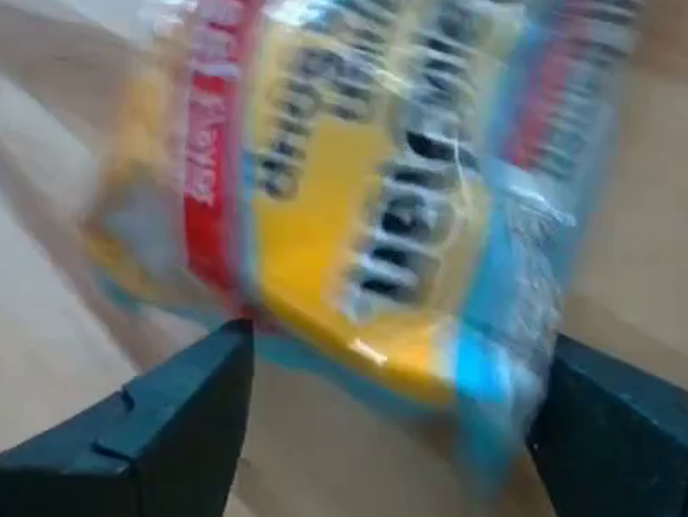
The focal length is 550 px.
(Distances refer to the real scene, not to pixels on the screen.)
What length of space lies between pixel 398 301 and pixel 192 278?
44 millimetres

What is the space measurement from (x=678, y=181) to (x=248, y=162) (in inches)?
3.10

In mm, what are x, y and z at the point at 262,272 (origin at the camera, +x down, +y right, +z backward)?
(2, -14, -97)

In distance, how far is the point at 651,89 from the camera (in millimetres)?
106

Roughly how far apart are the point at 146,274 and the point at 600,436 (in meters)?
0.092

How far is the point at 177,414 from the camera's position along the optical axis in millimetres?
68

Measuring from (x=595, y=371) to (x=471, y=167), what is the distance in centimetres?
3.8

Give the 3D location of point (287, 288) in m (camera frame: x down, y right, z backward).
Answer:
(0.005, -0.010, -0.095)

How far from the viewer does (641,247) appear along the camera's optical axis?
0.103 m

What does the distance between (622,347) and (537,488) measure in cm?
3.1

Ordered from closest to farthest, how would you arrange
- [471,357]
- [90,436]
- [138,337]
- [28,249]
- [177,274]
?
[90,436], [471,357], [177,274], [138,337], [28,249]

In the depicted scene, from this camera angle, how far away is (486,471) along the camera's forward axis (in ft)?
0.363

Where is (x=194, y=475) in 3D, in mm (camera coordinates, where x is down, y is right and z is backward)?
(30, -21, -76)

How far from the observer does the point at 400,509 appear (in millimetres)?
119

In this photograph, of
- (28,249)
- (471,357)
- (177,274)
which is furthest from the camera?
(28,249)

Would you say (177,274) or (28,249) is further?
(28,249)

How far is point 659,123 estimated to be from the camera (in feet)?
0.343

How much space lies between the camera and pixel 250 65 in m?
0.104

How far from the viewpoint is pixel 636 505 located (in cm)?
6.8

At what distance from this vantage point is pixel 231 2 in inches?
4.29

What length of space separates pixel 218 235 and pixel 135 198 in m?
0.027

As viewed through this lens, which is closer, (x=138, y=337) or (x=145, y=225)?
(x=145, y=225)

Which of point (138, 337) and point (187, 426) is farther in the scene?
point (138, 337)
